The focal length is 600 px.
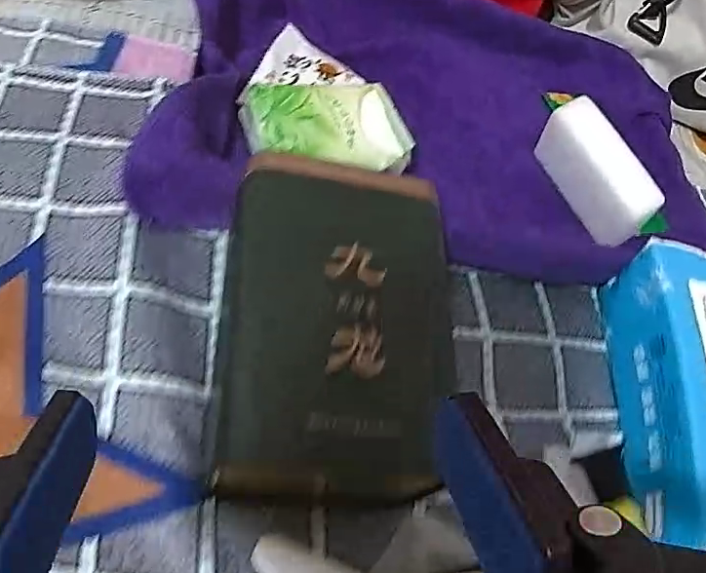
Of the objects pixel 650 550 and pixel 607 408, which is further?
pixel 607 408

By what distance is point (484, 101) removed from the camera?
37.9 centimetres

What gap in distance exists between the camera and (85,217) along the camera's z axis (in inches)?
9.65

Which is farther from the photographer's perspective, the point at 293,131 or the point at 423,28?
the point at 423,28

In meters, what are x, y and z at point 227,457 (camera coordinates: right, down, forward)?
(-0.035, 0.049, 0.163)

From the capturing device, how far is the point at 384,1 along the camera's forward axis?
375mm

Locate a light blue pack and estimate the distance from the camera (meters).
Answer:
(696, 380), 0.247 meters

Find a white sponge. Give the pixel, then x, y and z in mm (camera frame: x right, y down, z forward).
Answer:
(599, 171), at (139, -62, 312)

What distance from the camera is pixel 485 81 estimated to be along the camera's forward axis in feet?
1.285

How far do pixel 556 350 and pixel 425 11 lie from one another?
0.806ft

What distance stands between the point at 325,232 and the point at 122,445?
109 millimetres

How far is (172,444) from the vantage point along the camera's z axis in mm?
212

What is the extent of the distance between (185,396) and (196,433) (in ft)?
0.051

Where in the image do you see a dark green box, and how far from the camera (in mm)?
[331, 341], 188 mm

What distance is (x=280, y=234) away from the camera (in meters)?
0.204

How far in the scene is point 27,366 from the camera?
206 mm

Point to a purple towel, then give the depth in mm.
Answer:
[433,117], 351 mm

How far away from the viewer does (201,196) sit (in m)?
0.246

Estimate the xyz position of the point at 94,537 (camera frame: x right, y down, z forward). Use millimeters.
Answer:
(-89, 92, 186)

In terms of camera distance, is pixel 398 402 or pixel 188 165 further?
pixel 188 165

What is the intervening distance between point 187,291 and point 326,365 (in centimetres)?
9.2

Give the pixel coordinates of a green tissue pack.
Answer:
[326, 127]
